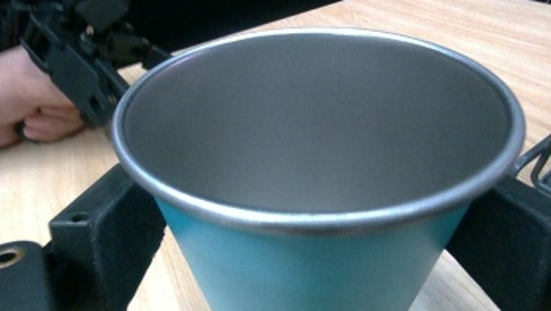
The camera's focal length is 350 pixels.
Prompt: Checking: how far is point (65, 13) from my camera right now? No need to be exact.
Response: 9 inches.

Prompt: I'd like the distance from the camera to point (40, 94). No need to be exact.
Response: 10 inches.

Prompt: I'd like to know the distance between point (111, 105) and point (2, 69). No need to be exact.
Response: 4 inches.

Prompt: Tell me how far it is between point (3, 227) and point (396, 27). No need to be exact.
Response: 17 inches.

